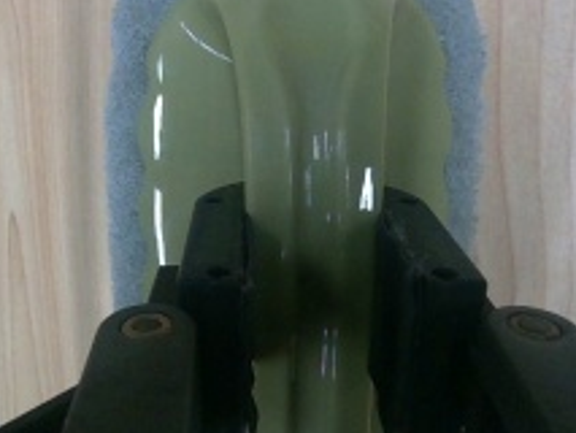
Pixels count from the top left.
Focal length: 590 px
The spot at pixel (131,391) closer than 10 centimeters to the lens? Yes.
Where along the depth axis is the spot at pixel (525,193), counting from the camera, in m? The spot at pixel (525,193) sits about 0.154 meters away.
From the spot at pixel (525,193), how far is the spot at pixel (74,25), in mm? Straight line: 147 millimeters.
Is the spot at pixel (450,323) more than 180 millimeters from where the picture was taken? No.
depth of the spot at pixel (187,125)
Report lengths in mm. Roughly 113 millimeters.
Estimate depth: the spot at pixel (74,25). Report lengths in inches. Close to 7.4 inches.
